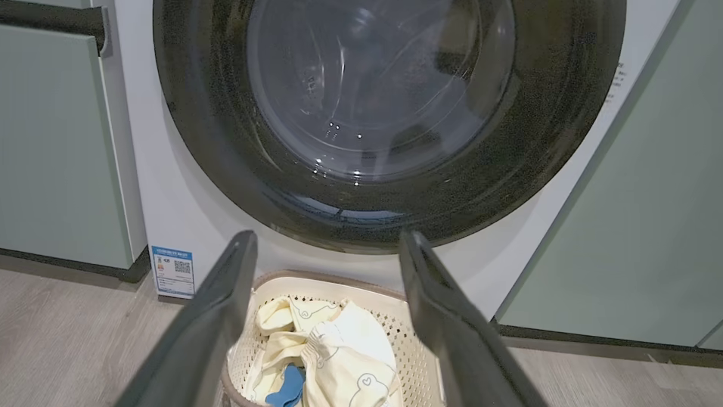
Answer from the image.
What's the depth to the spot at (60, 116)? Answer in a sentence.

The camera sees the spot at (60, 116) at a depth of 17.5 in.

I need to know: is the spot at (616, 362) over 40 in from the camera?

No.

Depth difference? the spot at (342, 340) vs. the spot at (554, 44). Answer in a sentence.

The depth of the spot at (342, 340) minus the depth of the spot at (554, 44) comes out to 4.9 in.

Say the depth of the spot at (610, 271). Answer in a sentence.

The spot at (610, 271) appears at a camera distance of 24.0 in.

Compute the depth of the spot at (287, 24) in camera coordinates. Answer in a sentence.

The photo places the spot at (287, 24) at a depth of 16.1 in.

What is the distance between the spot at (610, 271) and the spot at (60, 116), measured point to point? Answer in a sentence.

The spot at (610, 271) and the spot at (60, 116) sit about 32.8 in from each other.

